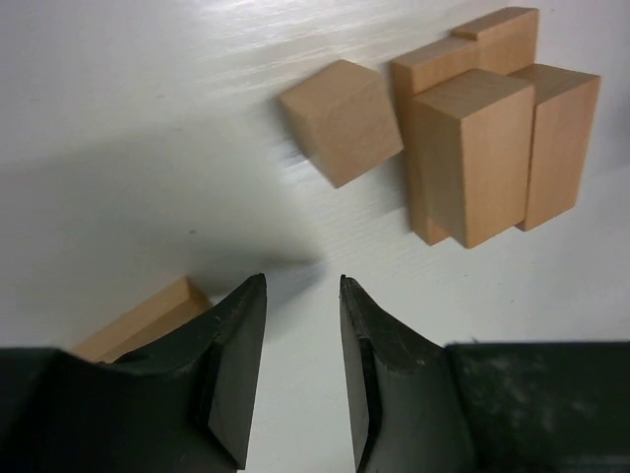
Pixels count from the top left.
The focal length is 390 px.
Q: Within the frame, could more equal-width items be lined up side by side to the left of the smaller tan block at x=506, y=33 than to its right?
[A] no
[B] yes
A: [B]
Q: Seen from the wrist camera, should the robot steer its gripper right or left to retreat from the smaller tan block at x=506, y=33?
[A] right
[B] left
A: [B]
